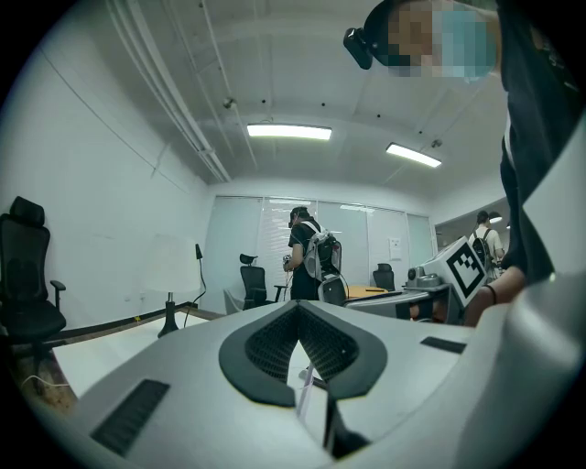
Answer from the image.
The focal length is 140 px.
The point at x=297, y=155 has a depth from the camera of 306 centimetres.
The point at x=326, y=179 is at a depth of 292 centimetres.
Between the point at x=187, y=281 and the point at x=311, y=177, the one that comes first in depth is the point at x=187, y=281.
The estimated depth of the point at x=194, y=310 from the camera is 210 centimetres.
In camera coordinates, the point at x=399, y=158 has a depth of 260 centimetres.
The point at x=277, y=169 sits 297 centimetres from the camera.
